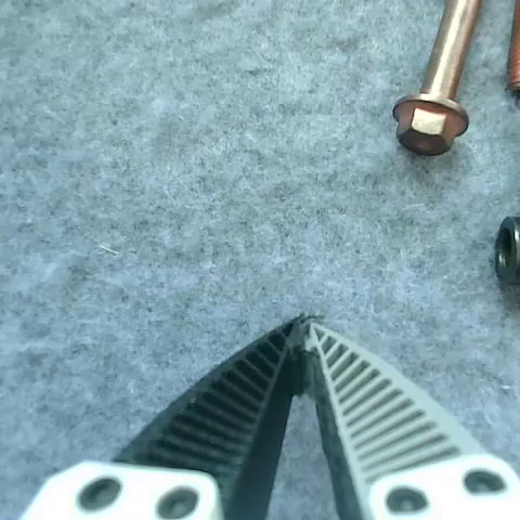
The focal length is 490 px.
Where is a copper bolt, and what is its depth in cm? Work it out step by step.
Position in the image: (430, 118)
Endpoints: (427, 154), (440, 24)
Size in the image = √((440 − 427)² + (154 − 24)²) = 131 px
True size ≈ 3.6 cm
Depth = focal length × true size ÷ size in the image = 490 × 3.6 ÷ 131 = 13.5 cm
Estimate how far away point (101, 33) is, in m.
0.151
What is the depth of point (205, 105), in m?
0.145
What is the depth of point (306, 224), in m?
0.139
